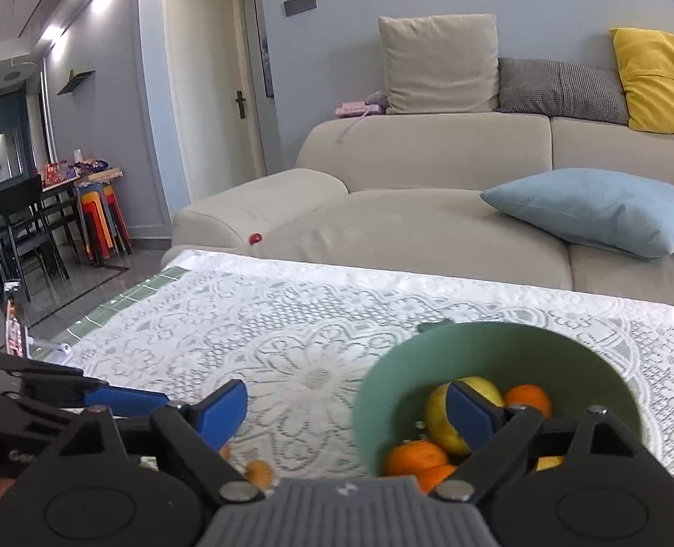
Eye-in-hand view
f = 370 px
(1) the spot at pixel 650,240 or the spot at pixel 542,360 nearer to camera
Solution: the spot at pixel 542,360
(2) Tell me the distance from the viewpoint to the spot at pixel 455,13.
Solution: 1124 mm
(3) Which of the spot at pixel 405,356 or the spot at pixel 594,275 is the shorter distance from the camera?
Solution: the spot at pixel 405,356
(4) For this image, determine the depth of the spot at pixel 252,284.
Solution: 640 mm
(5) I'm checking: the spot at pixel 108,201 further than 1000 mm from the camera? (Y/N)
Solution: Y
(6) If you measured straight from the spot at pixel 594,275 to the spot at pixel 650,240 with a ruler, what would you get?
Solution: 130 mm
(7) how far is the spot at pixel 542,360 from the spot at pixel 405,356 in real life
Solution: 116 mm
